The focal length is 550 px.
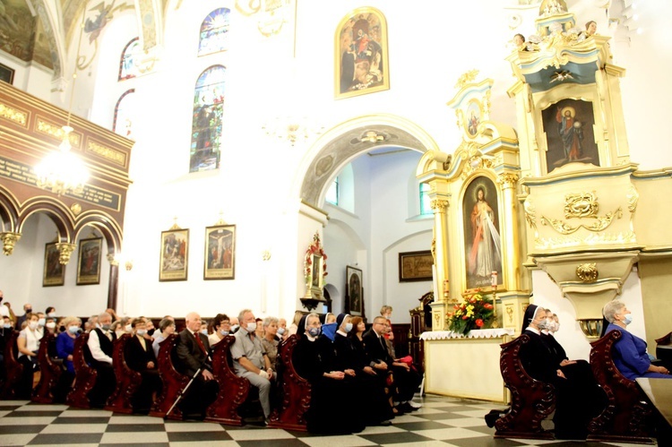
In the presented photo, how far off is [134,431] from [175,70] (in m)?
11.8

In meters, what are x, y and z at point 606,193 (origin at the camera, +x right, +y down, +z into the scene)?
(3.62, -0.41, 7.33)

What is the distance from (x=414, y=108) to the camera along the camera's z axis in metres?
11.7

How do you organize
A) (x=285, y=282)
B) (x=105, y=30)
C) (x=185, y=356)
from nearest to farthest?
1. (x=185, y=356)
2. (x=285, y=282)
3. (x=105, y=30)

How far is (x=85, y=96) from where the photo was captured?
15938mm

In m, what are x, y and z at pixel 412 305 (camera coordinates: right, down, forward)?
(2.41, 2.60, 17.22)

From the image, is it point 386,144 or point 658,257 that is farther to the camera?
point 386,144

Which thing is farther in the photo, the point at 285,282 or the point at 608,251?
the point at 285,282

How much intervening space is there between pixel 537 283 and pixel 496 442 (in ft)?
14.1

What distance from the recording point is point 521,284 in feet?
29.2

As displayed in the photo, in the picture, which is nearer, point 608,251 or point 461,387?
point 608,251

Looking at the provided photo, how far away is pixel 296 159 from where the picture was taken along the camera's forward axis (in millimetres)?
12805

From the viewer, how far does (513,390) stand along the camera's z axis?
505 cm

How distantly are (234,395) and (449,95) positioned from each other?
7.83 m

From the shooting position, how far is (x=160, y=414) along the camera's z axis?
637 centimetres

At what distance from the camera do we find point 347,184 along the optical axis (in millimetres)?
18016

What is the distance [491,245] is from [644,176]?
106 inches

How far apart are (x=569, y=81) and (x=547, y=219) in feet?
7.06

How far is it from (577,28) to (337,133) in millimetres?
5504

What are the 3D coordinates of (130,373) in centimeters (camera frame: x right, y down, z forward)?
(-253, 184, 673)

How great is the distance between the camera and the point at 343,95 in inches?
493

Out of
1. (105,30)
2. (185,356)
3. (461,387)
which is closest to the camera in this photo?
(185,356)

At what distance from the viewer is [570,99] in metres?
8.14
